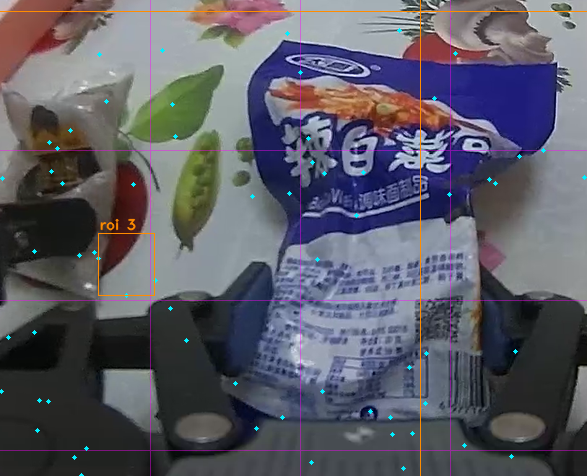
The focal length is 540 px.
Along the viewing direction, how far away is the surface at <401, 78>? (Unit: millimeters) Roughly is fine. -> Roughly 156 mm
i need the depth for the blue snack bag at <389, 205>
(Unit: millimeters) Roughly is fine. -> Roughly 133 mm
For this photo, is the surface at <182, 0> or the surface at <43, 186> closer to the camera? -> The surface at <43, 186>
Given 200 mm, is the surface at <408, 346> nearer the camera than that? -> Yes
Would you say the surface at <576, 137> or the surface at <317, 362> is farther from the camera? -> The surface at <576, 137>
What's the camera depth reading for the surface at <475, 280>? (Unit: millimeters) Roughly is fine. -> Roughly 113 mm
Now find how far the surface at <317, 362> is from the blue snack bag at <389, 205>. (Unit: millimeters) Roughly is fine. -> Roughly 43 mm
